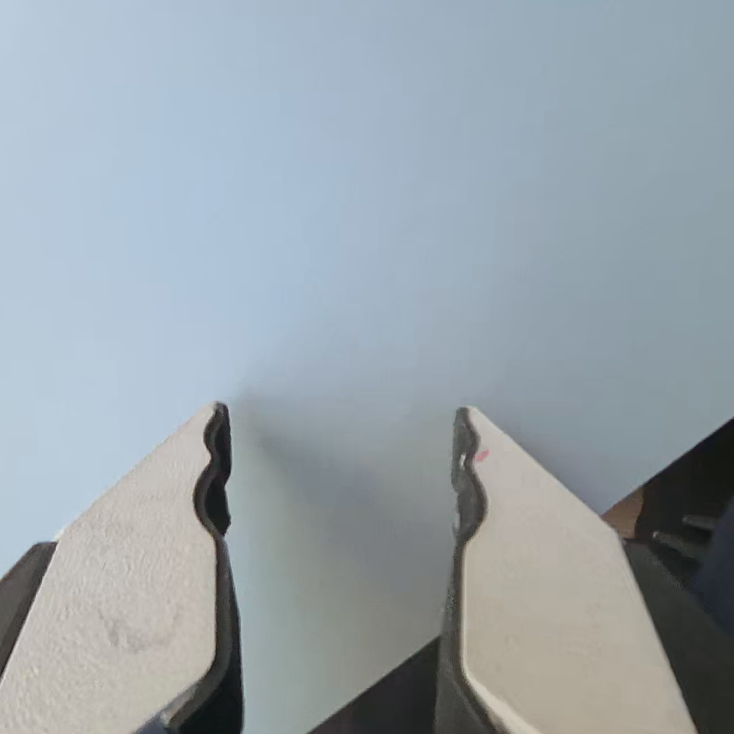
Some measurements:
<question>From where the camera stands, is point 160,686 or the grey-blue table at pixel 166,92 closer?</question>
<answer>Point 160,686, I think.</answer>
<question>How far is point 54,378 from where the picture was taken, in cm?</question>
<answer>Depth: 15.8 centimeters.</answer>
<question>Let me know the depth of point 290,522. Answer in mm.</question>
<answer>That's 162 millimeters.</answer>
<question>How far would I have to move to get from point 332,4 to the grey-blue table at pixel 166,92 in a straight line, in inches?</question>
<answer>Approximately 1.8 inches.</answer>
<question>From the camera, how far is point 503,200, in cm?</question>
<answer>Its depth is about 16.7 centimeters.</answer>
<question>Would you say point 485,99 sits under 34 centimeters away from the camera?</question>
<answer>Yes</answer>
